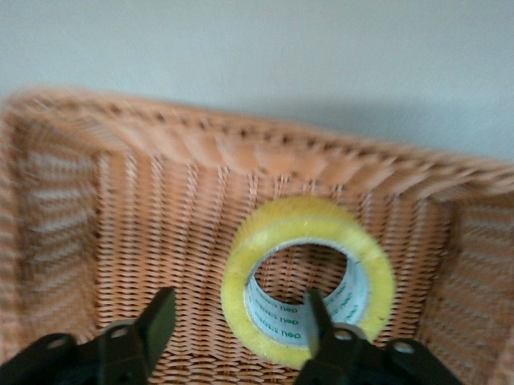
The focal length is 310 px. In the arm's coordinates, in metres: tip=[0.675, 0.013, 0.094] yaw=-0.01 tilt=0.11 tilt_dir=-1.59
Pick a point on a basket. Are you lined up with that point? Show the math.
Basket: pixel (127, 192)
Going straight down, the gripper lands at: (243, 284)
Offset right in the image: about -0.090 m
Offset up in the image: about 0.050 m
Image right, in the arm's axes = (cos(yaw), sin(yaw)) = (cos(-0.01), sin(-0.01)) = (1.000, -0.010)
Image up, in the arm's axes = (-sin(yaw), cos(yaw)) = (0.010, 1.000)
Move = offset right * image right + offset up * image up = -0.090 * (1.000, -0.010) + 0.050 * (0.010, 1.000) = (-0.089, 0.051) m
Goal = tip + move = (0.675, 0.013) + (-0.089, 0.051) = (0.586, 0.064) m
Distance to move = sqrt((-0.089)^2 + 0.051^2) = 0.103 m
Lined up (within 0.02 m)? 0.103 >= 0.02, so no
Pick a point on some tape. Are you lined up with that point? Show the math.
Tape: pixel (268, 325)
Going straight down, the gripper lands at: (243, 284)
Offset right in the image: about 0.016 m
Offset up in the image: about -0.040 m
Image right, in the arm's axes = (cos(yaw), sin(yaw)) = (cos(-0.01), sin(-0.01)) = (1.000, -0.010)
Image up, in the arm's axes = (-sin(yaw), cos(yaw)) = (0.010, 1.000)
Move = offset right * image right + offset up * image up = 0.016 * (1.000, -0.010) + (-0.040) * (0.010, 1.000) = (0.016, -0.040) m
Goal = tip + move = (0.675, 0.013) + (0.016, -0.040) = (0.691, -0.027) m
Distance to move = sqrt(0.016^2 + (-0.040)^2) = 0.043 m
Lined up (within 0.02 m)? 0.043 >= 0.02, so no
